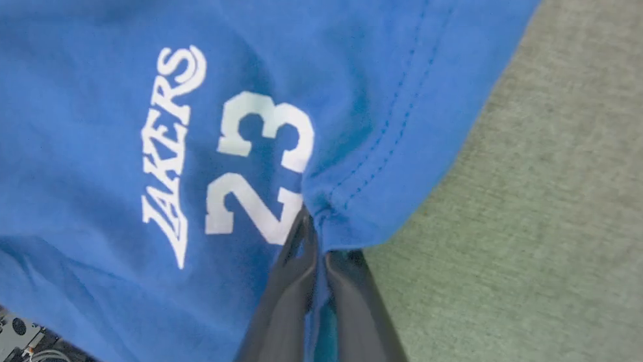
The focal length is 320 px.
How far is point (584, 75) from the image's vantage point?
0.080 meters

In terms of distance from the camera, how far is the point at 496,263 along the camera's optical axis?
0.312 ft

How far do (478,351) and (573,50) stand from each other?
94mm

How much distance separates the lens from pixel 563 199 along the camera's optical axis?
0.087 metres

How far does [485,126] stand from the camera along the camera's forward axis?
0.086 meters

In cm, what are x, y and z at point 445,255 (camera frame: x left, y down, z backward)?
(-3.7, 2.3, -9.8)

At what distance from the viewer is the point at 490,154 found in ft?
0.289

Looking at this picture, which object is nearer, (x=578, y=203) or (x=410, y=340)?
(x=578, y=203)

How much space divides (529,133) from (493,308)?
54 mm

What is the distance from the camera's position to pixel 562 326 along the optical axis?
3.76 inches

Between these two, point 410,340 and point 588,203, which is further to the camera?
point 410,340

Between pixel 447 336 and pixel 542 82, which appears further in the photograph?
pixel 447 336

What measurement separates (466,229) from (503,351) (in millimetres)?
44

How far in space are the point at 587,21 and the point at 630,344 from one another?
0.094 meters

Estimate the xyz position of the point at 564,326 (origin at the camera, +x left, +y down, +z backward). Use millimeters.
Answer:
(-73, 44, -95)

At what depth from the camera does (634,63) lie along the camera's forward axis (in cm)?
7.7

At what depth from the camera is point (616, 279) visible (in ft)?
0.291

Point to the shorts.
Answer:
(69, 41)
